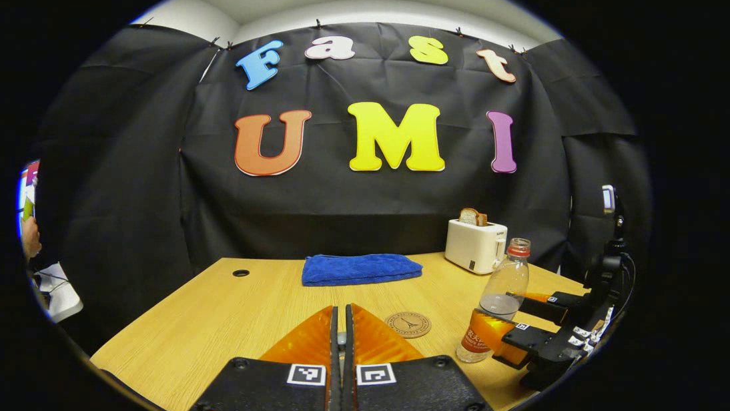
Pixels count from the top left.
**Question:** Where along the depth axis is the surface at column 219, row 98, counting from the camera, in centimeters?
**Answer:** Roughly 67.0 cm.

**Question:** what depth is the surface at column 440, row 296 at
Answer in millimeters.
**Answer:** It's about 448 mm away.

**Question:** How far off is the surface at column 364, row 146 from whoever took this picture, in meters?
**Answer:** Roughly 0.718 m.

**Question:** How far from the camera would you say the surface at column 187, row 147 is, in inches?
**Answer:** That's 24.3 in.

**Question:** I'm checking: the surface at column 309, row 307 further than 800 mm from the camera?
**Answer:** nope

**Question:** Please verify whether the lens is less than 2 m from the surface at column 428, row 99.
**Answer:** yep

